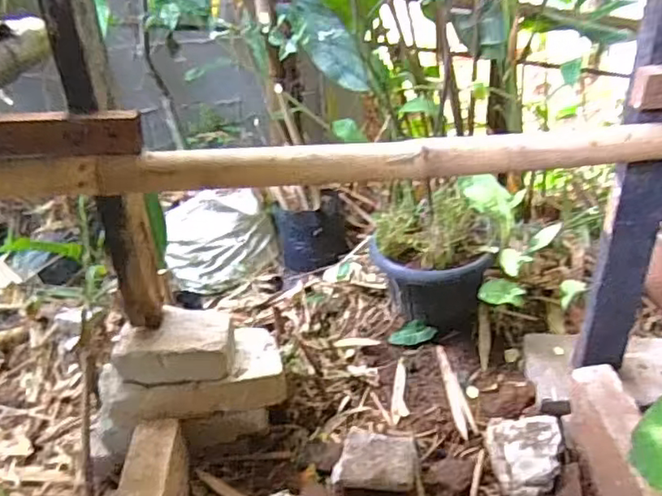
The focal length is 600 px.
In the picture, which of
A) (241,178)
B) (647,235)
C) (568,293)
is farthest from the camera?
(568,293)

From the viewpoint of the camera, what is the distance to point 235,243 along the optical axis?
1.570 metres

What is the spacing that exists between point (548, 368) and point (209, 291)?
85.0 centimetres

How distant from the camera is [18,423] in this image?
1.315m

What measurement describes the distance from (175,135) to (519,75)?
0.921 metres

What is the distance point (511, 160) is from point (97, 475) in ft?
2.949

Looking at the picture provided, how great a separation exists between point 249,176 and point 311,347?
580 millimetres

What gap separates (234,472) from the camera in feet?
3.674

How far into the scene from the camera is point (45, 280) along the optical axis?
1.565 meters

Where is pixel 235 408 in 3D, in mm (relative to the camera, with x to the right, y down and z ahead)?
(-171, 288, 1070)

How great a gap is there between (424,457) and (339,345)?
13.34 inches

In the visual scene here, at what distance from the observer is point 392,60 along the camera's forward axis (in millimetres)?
1591

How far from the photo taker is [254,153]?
86.3cm

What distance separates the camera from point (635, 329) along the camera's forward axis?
1.363 m

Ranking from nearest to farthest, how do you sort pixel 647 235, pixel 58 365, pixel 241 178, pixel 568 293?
pixel 241 178, pixel 647 235, pixel 568 293, pixel 58 365

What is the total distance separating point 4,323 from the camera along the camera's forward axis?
4.746 ft

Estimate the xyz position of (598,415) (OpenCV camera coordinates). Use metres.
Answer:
(0.453, 0.284, 0.990)

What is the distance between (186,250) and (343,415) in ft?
2.054

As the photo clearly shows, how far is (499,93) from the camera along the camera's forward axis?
161.0 cm

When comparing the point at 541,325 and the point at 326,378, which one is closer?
the point at 326,378

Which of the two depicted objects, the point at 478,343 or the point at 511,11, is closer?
the point at 478,343

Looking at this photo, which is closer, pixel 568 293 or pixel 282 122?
pixel 568 293

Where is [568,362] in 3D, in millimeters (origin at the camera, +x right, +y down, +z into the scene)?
(486, 235, 1201)
